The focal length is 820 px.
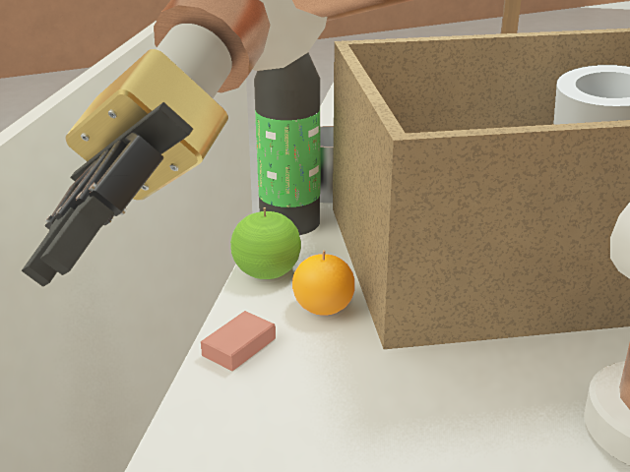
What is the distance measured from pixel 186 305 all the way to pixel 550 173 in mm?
967

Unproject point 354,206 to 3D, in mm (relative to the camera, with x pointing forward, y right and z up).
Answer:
(897, 44, 32)

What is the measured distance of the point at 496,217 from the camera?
745mm

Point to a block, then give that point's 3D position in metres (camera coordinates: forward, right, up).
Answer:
[238,340], at (0.779, -0.073, -0.100)

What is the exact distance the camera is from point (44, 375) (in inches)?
40.57

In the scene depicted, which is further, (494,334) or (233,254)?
(233,254)

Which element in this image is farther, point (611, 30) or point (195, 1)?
point (611, 30)

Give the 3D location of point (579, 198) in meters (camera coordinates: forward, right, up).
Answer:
(0.748, 0.241, 0.035)

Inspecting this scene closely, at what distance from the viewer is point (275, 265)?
0.877 m

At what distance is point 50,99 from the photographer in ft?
3.315

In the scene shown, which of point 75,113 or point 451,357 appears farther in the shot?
point 75,113

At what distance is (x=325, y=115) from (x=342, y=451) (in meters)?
0.772

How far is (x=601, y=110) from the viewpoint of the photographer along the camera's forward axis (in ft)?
2.852

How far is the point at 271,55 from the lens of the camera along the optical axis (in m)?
0.536

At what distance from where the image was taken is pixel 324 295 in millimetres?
816

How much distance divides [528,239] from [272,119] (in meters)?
0.326

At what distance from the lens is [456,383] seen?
75.5 centimetres

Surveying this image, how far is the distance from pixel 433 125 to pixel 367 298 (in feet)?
0.866
